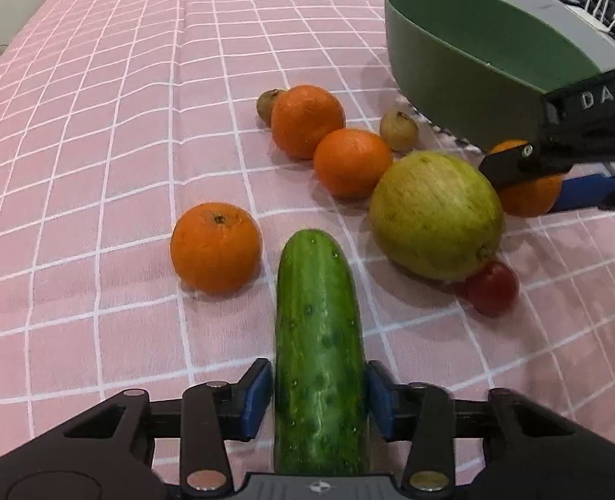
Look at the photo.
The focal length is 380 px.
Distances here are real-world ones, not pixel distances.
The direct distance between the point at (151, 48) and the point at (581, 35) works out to 159cm.
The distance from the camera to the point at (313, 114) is 21cm.
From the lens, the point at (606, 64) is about 98cm away.
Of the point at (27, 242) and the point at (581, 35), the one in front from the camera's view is the point at (27, 242).
